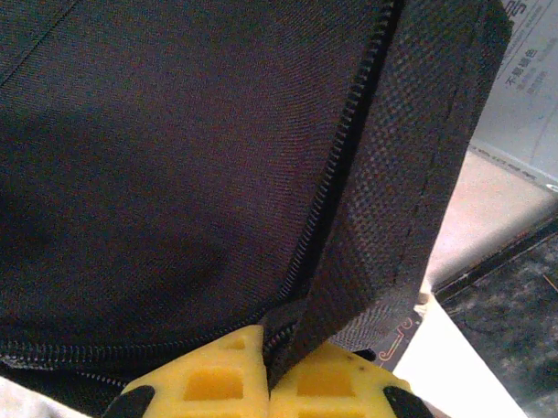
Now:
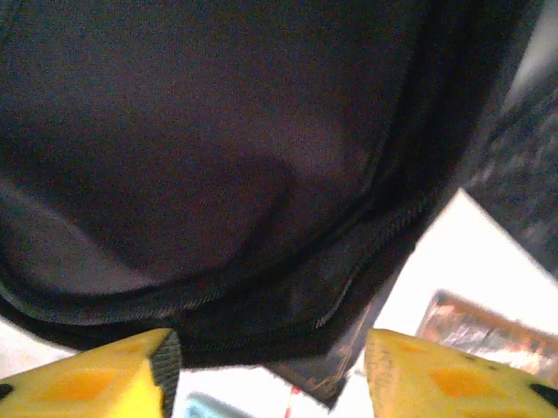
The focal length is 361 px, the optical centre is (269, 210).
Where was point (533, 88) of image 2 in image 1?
[512, 239]
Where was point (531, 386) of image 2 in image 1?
on the gripper
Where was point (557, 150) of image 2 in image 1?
[530, 296]
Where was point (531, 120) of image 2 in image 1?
[509, 266]
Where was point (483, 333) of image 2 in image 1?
out of view
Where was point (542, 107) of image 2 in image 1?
[519, 258]
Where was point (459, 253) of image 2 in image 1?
[442, 370]
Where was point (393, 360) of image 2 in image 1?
on the gripper
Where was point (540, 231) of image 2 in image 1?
[513, 365]
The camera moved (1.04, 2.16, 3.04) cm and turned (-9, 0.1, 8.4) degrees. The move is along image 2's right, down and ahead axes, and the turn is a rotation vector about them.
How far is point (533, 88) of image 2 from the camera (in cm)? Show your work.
Same point in image 1: (512, 239)
Lens distortion: small
With the camera's turn undone = (512, 239) rotated by (9, -0.1, -8.4) degrees = (510, 146)
Parallax in y = 146 − 88 = 58 px
Pixels from centre = 146 − 210 = -64 px
Depth = (focal length × move down − pixels from centre × move ahead) ÷ parallax = (361 × 2.16 − (-64) × 3.04) ÷ 58 = (779.76 − (-194.56)) ÷ 58 = 974.32 ÷ 58 = 16.8 cm
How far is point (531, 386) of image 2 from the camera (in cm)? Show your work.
Same point in image 1: it moves with the camera, so can't triangulate
Estimated depth ≈ 6.2 cm
